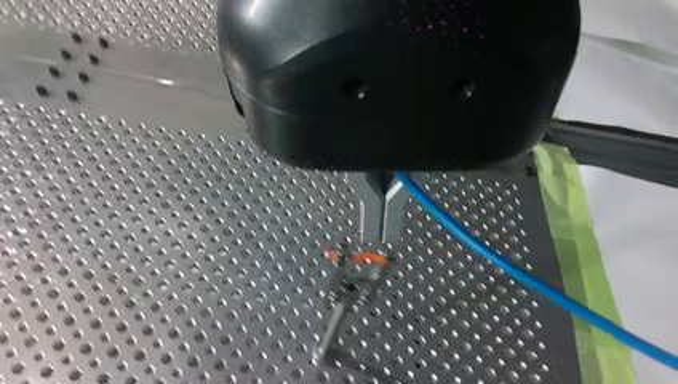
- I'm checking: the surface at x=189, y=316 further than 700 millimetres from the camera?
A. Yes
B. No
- B.
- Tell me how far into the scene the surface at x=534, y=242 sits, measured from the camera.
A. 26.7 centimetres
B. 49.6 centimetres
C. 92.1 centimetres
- B.
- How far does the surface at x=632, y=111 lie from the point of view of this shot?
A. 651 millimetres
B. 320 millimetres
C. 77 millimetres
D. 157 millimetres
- A.
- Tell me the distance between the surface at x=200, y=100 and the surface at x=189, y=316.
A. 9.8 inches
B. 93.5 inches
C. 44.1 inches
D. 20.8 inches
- A.
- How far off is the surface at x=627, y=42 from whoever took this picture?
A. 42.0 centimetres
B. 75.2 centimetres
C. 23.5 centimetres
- B.
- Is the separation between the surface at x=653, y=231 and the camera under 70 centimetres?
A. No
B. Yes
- B.
